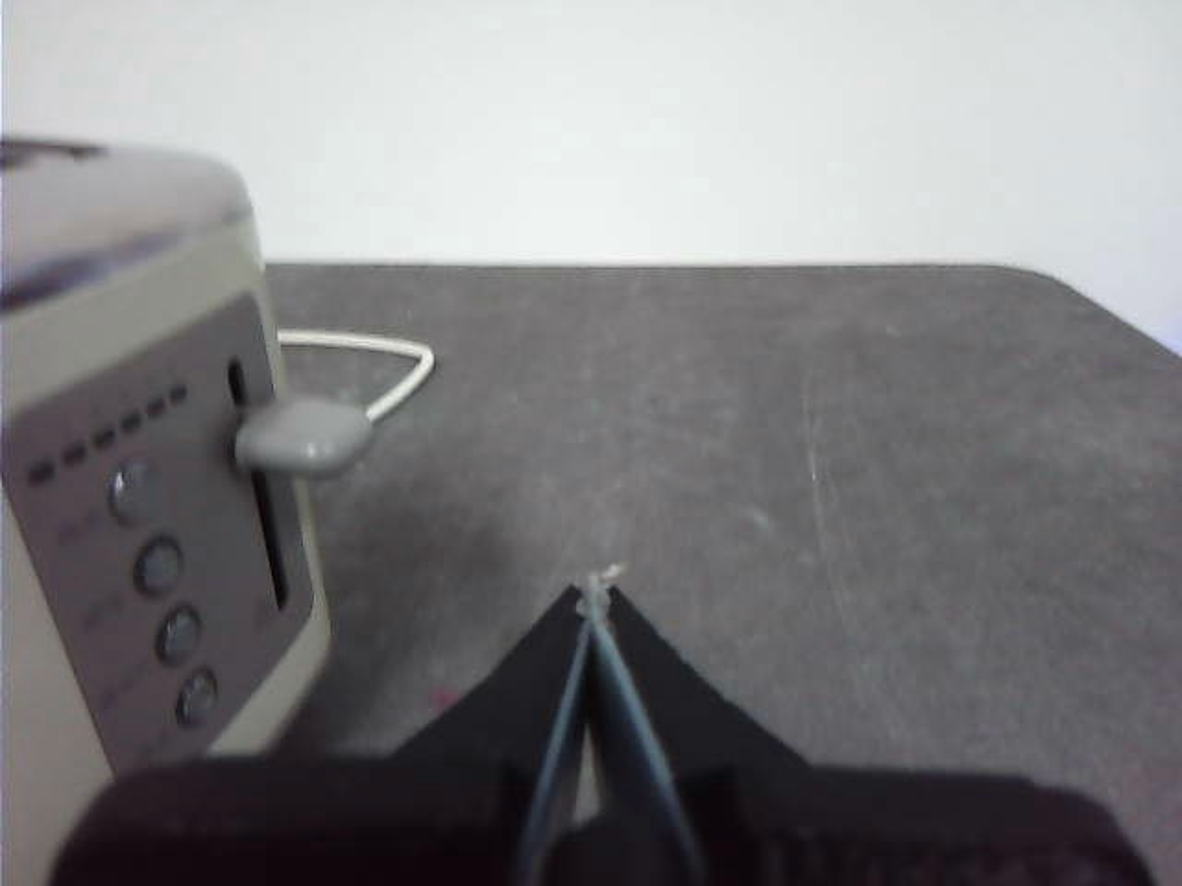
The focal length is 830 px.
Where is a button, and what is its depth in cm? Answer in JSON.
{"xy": [157, 563], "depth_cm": 18.9}
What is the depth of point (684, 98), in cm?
67.0
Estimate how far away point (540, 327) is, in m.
0.60
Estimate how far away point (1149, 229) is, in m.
0.73
